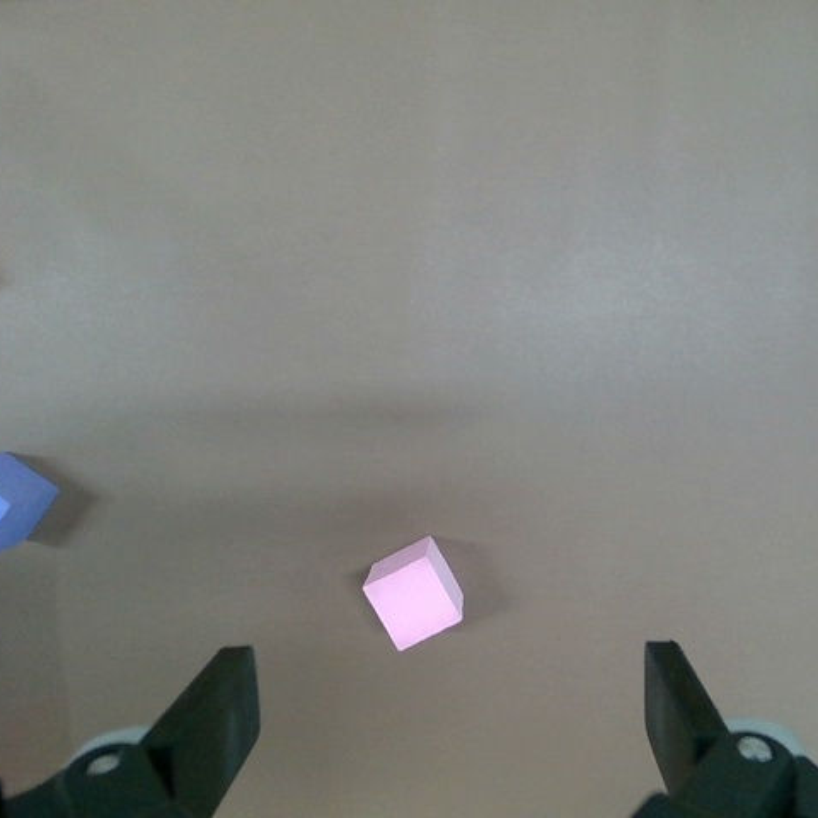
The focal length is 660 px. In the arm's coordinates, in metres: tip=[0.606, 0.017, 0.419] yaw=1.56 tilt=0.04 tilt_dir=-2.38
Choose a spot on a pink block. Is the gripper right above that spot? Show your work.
Pink block: pixel (414, 595)
Where the gripper would land: (492, 436)
Gap right in the image: about -0.063 m
Gap up in the image: about -0.122 m
Image right, in the arm's axes = (cos(yaw), sin(yaw)) = (cos(1.56), sin(1.56)) = (0.011, 1.000)
Image up, in the arm's axes = (-sin(yaw), cos(yaw)) = (-1.000, 0.011)
Move = gap right * image right + gap up * image up = -0.063 * (0.011, 1.000) + (-0.122) * (-1.000, 0.011) = (0.121, -0.064) m
Goal = tip + move = (0.606, 0.017) + (0.121, -0.064) = (0.727, -0.047) m
Length of the move = sqrt(0.121^2 + (-0.064)^2) = 0.137 m
Lined up (within 0.02 m)? 0.137 >= 0.02, so no
